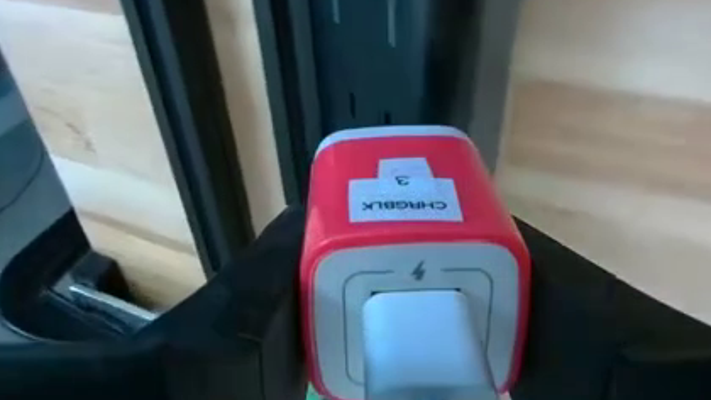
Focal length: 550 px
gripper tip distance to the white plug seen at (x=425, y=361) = 1.6 in
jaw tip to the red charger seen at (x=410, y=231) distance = 1.4 in
